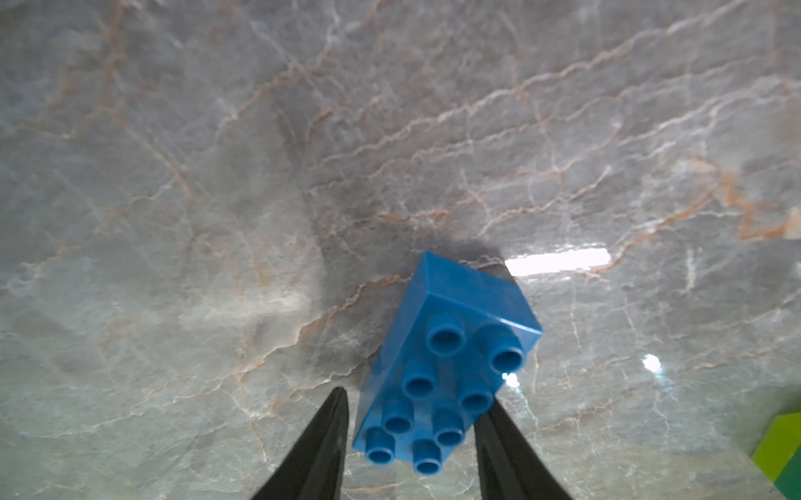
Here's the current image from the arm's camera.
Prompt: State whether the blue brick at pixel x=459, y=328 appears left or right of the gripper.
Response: right

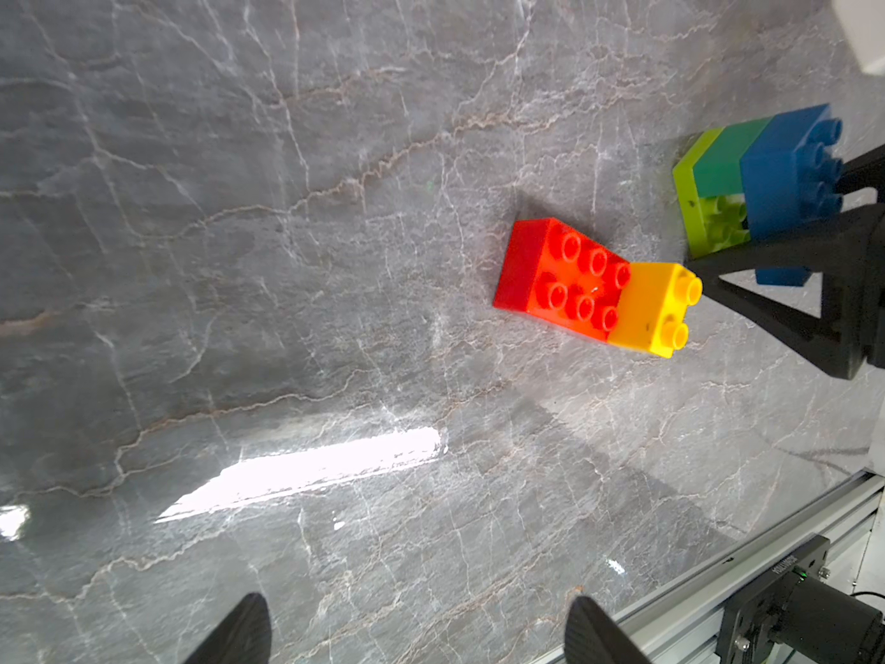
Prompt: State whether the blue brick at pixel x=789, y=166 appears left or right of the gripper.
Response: right

